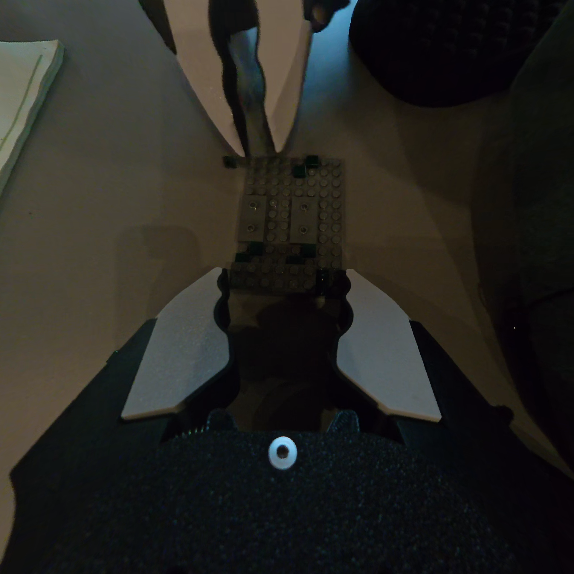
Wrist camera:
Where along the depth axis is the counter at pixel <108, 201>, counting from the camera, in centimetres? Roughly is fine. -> Approx. 16 cm
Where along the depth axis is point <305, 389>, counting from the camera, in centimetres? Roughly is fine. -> Approx. 13 cm
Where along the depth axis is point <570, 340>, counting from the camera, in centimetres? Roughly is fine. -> Approx. 10 cm
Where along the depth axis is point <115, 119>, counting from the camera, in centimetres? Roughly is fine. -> Approx. 18 cm
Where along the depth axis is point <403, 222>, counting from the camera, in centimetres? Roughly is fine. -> Approx. 16 cm
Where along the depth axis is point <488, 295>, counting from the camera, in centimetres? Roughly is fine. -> Approx. 14 cm
